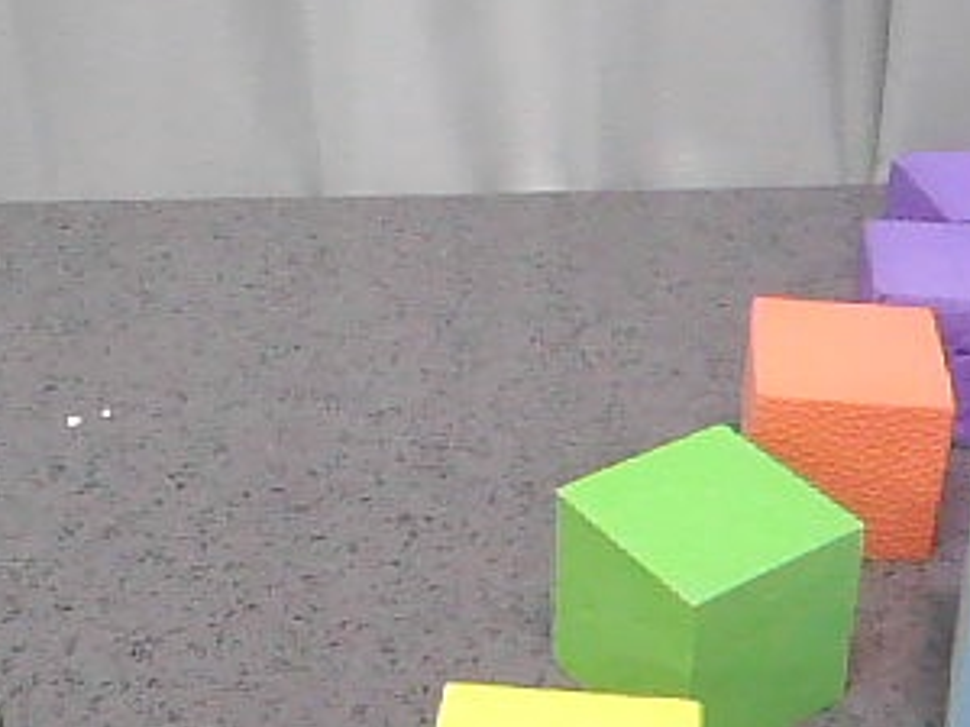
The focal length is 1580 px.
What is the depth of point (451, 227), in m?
0.71
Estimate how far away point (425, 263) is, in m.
0.68
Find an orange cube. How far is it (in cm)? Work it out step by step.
Location: (848, 382)
Endpoints: (745, 422), (948, 435)
Apparent size = √((948 - 745)² + (435 - 422)²) = 203 px
Real size ≈ 6.1 cm
Distance = focal length × real size / apparent size = 1580 × 6.1 / 203 = 47.5 cm
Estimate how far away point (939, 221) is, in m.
0.59
